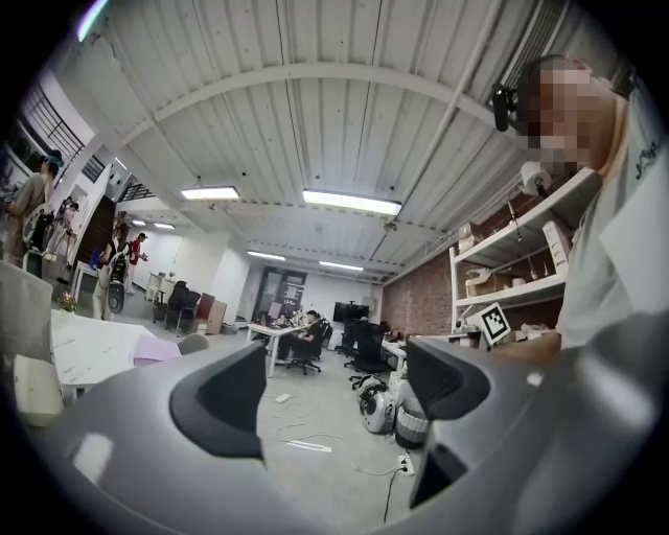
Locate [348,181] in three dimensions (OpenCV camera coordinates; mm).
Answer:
(143, -1148, 1989)

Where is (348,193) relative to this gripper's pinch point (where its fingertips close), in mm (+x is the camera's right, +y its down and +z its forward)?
(116, -898, 1644)

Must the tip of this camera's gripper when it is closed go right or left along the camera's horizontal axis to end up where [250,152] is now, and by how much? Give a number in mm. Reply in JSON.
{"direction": "left", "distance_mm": 1162}

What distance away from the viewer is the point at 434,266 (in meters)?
2.784

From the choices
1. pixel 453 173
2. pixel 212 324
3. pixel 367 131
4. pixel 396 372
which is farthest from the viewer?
pixel 212 324

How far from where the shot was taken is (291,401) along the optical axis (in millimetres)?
1571

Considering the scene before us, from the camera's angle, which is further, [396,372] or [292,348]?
[292,348]

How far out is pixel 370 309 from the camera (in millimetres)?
5304

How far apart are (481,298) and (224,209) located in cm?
407.5

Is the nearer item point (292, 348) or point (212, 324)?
point (292, 348)

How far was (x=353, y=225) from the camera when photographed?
8.616 feet

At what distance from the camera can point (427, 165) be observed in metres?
1.510

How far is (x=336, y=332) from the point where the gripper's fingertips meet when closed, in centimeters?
561.2

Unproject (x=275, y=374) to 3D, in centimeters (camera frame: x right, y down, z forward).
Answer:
(-106.8, 187.1, 225.4)

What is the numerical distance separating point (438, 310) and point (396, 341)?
165.8 centimetres

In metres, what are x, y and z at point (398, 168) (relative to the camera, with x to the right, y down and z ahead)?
(0.727, -1.160, 1.642)

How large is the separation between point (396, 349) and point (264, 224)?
386.1 cm

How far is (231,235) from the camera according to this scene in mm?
3940

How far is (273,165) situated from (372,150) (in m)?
1.328

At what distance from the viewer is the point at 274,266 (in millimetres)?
5489

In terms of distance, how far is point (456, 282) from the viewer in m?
1.315

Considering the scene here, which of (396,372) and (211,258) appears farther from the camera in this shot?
(211,258)

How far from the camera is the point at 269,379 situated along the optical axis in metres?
2.012

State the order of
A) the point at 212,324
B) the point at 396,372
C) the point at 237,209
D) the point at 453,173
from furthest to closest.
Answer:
the point at 212,324, the point at 237,209, the point at 396,372, the point at 453,173

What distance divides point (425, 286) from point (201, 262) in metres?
5.693

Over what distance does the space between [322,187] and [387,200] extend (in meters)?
0.996

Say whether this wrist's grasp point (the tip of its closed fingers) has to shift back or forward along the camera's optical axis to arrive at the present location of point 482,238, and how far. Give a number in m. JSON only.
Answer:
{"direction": "forward", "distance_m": 1.076}
